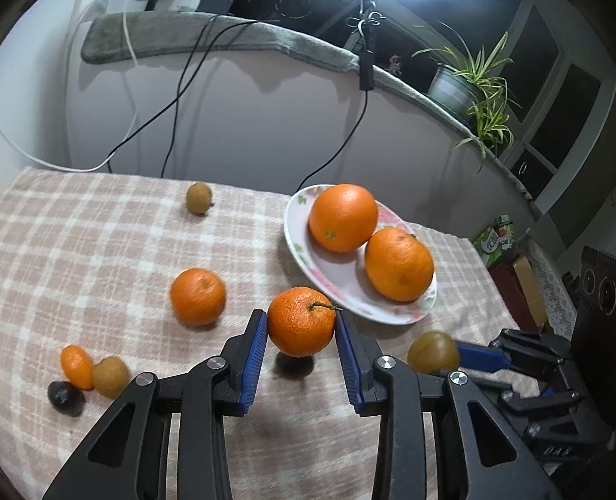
Give the depth of the surface at [377, 437] relative to the camera. Tell me briefly. -> Roughly 0.14 m from the viewpoint.
Give the depth of the surface at [157, 225] relative to the camera. Tell me briefly. -> Roughly 0.19 m from the viewpoint.
Give the depth of the surface at [452, 202] relative to the camera. Tell me briefly. -> Roughly 0.59 m from the viewpoint.
